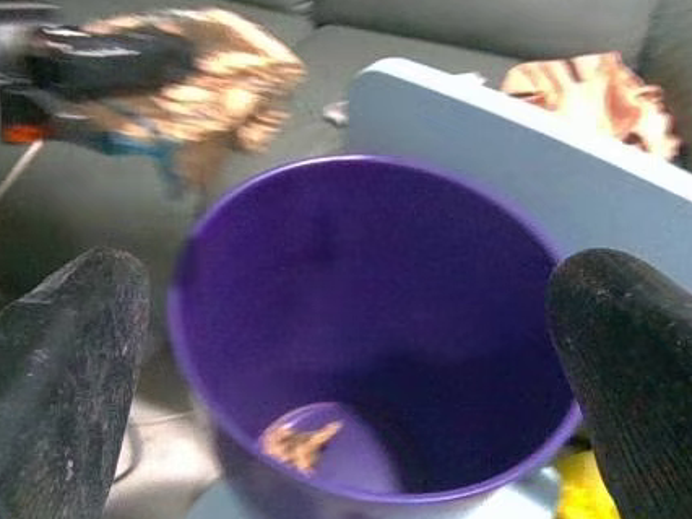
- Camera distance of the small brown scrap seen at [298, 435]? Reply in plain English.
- 649 millimeters or so.
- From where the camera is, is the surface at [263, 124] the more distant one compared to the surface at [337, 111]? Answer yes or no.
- no
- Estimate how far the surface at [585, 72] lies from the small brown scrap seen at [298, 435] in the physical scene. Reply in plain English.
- Estimated: 616 millimeters.
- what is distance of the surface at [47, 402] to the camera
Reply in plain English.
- I'd estimate 63 millimeters.
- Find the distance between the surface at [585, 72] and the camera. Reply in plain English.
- It's 899 millimeters away.
